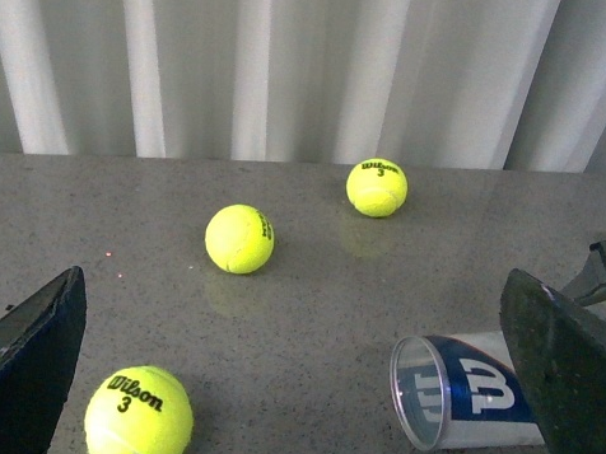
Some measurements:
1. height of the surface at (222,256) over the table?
3.0 cm
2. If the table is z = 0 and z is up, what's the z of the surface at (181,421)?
4.4 cm
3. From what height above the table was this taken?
34.0 cm
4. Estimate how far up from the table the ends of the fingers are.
27.0 cm
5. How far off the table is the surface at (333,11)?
20.4 cm
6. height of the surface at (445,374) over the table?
9.7 cm
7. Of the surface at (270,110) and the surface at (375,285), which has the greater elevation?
the surface at (270,110)
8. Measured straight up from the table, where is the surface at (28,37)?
16.5 cm
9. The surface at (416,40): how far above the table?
17.8 cm
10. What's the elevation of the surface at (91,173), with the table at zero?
0.0 cm
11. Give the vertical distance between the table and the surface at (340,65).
13.6 cm
